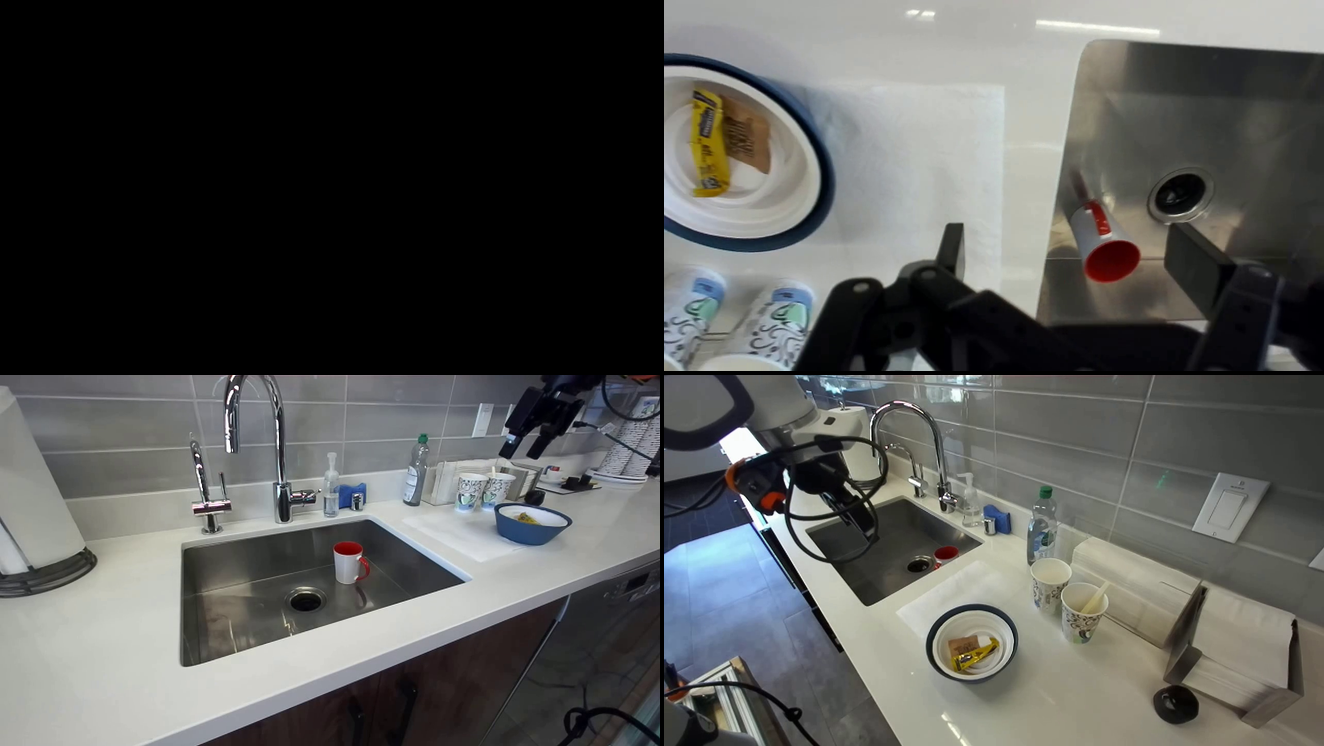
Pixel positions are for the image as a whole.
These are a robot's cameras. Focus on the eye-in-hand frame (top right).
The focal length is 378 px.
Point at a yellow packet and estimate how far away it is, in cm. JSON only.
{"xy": [710, 147], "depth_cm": 32.2}
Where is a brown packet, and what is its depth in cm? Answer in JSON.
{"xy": [747, 135], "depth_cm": 32.3}
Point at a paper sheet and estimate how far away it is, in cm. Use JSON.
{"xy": [916, 159], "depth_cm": 38.5}
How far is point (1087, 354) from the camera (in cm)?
7.5
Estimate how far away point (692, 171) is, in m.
0.334
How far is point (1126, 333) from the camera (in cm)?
9.2
